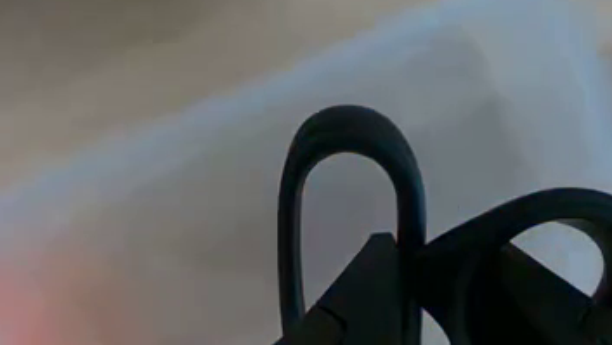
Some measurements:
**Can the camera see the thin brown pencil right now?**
nope

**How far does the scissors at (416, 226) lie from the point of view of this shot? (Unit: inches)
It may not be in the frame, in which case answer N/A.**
4.0in from the camera.

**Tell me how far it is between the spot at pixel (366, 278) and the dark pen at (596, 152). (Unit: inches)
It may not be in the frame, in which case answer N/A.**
N/A

